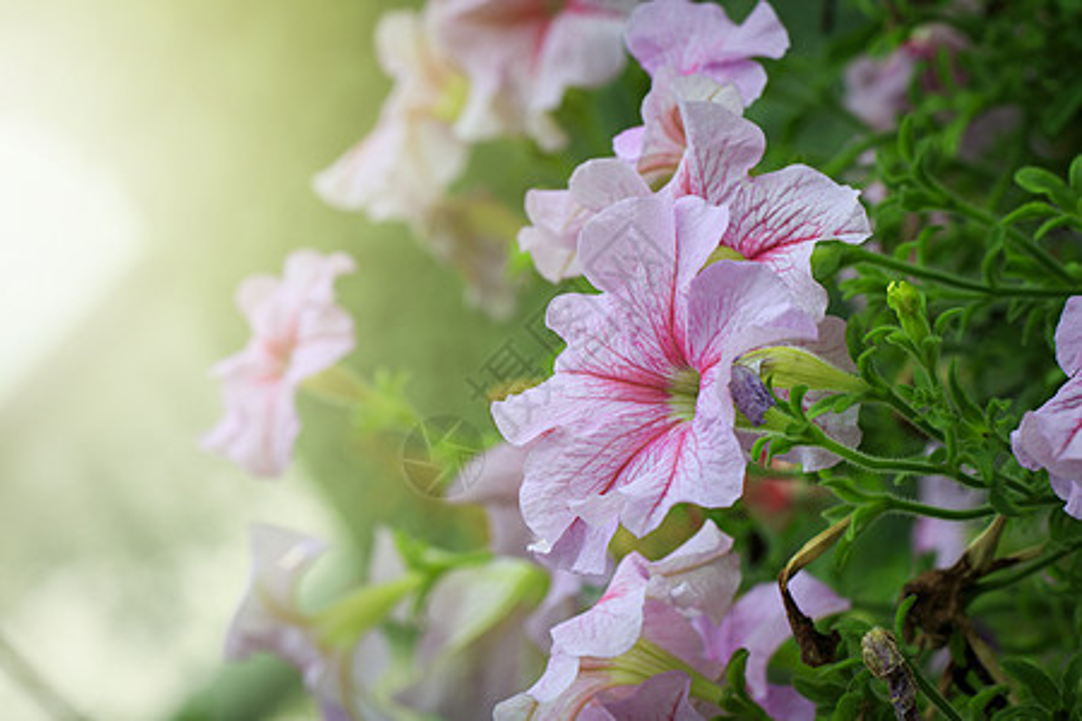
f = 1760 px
By my estimate, the flower bud located at (910,311) is 36.4 centimetres from the camera.
From the viewpoint of this photo, the flower trumpet shape located at (643,378) is 35.5 centimetres away.
In camera coordinates, the pink veined petal located at (686,465) has a depth of 33.4 centimetres.
Measured point to point, the green stem located at (886,462) and the flower bud located at (910,311) are 3.3 centimetres apart.
In this image, the depth of the green stem located at (886,462) is roughly 35.3 centimetres.
The spot at pixel (563,251) lies at roughly 40.3 centimetres from the camera.
